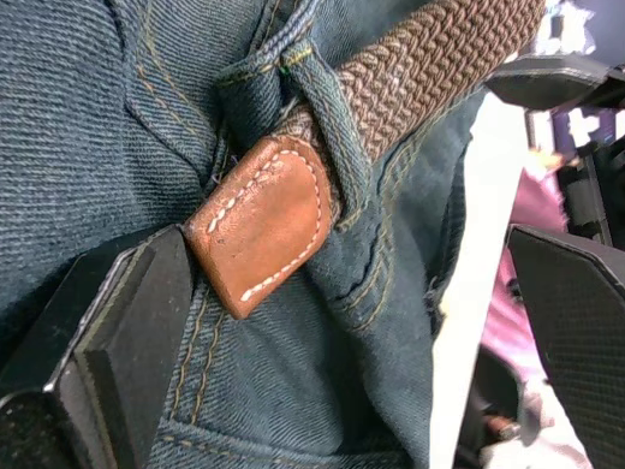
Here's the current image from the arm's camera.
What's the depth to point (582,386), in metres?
0.077 metres

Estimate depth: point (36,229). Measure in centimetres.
7.2 centimetres

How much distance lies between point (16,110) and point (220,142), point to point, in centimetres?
4.3 centimetres

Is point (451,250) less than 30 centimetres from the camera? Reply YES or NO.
YES

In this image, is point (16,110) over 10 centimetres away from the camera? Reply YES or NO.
NO

